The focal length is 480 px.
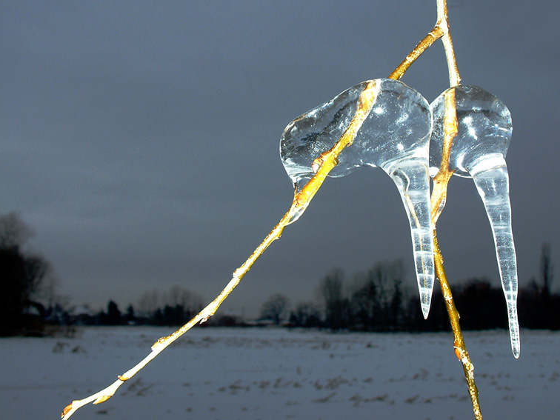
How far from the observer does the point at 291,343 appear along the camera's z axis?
8.91m

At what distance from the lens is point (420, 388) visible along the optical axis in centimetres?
610

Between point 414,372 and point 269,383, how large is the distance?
7.08 ft

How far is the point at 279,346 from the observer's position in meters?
8.71

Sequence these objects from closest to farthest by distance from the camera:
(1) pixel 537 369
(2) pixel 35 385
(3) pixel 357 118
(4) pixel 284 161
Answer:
(3) pixel 357 118, (4) pixel 284 161, (2) pixel 35 385, (1) pixel 537 369

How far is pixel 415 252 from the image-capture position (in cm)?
28

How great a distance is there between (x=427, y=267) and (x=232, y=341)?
932 centimetres

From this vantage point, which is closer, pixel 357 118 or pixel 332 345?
pixel 357 118

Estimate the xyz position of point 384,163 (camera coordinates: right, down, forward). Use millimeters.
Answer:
(63, -28, 288)

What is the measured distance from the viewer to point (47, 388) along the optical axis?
580cm

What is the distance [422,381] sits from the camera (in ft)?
21.2

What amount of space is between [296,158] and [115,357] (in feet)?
25.2

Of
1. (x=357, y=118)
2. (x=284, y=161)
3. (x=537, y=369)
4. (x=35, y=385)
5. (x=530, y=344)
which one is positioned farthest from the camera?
(x=530, y=344)

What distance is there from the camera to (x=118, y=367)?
6303mm

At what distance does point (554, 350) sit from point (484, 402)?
3.51 m

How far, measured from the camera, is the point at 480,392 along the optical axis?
19.1 feet

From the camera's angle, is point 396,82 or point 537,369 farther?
point 537,369

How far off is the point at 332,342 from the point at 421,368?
1.88m

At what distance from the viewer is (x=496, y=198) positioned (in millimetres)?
312

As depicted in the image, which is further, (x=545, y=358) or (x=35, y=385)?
(x=545, y=358)

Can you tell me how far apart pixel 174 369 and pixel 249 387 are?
4.14 feet

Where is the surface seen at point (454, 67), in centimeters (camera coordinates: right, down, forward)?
(12, -10, 33)

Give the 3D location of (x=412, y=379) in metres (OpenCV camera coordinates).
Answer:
(1.81, 2.31, 6.50)
